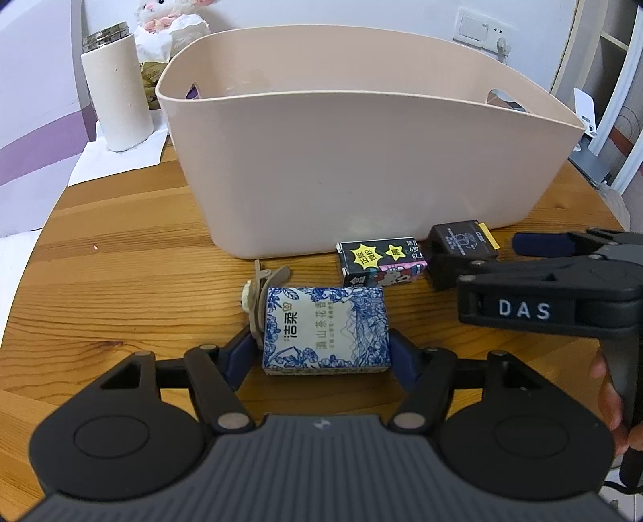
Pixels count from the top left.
**Question:** Would the beige tub at [362, 161] be farther from the viewpoint than the white thermos at [117, 88]? Return a boolean.
**Answer:** False

**Question:** What distance is the point at [261, 277] from the camera at? Answer in centimetres. Reply in plain English.
**Answer:** 17 cm from the camera.

**Question:** how far past the blue-and-white patterned box at [326, 331] is the point at [144, 175], depth-wise
Answer in centimetres. Reply in plain English.
**Answer:** 11 cm farther.

**Question:** How far does the grey hair clip at [257, 299] lie from the point of view of this shot? Answer in centimetres. Reply in plain English.
**Answer:** It's 16 cm away.

**Question:** Which of the point at [363, 261] and the point at [505, 355] is the camera farther from? Reply in plain English.
**Answer:** It would be the point at [363, 261].

**Question:** Checking: how far is the point at [131, 191] from my camera right now? Answer in centimetres. Reply in plain English.
**Answer:** Roughly 24 cm from the viewpoint.

**Question:** Looking at this photo, what's the depth of the point at [357, 151]? Answer in centimetres. Reply in plain English.
**Answer:** About 13 cm.

**Question:** So how far away from us is the point at [507, 365] in this picture? Answer in centimetres. Reply in plain English.
**Answer:** It's about 8 cm away.

